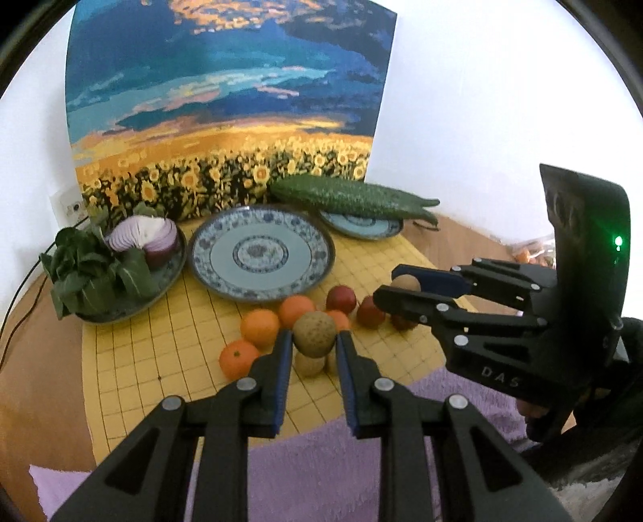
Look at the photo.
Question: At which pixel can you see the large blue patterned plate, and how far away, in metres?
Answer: (322, 257), 0.292 meters

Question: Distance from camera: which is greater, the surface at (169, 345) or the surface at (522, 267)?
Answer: surface at (169, 345)

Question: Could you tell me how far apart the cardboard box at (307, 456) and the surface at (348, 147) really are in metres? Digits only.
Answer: Not in frame

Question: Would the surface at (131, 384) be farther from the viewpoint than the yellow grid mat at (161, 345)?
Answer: Nope

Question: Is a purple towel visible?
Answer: Yep

